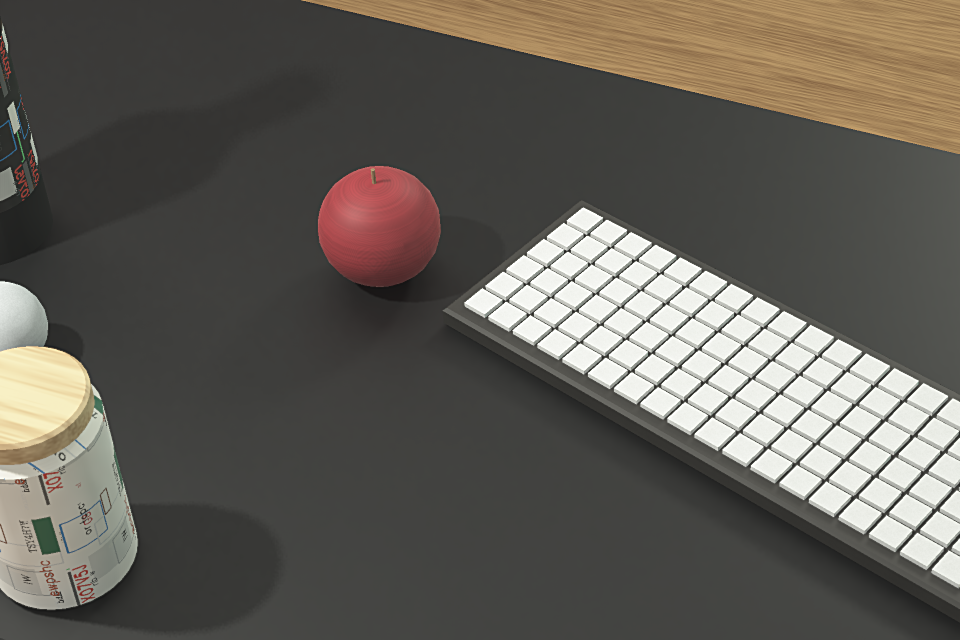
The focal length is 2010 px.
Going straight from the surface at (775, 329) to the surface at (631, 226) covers 5.0 in.
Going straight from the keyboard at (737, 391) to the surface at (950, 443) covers 4.8 in.
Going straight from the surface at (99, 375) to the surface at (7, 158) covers 5.9 in.
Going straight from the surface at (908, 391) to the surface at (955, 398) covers 1.0 in.
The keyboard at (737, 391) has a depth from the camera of 44.6 in.
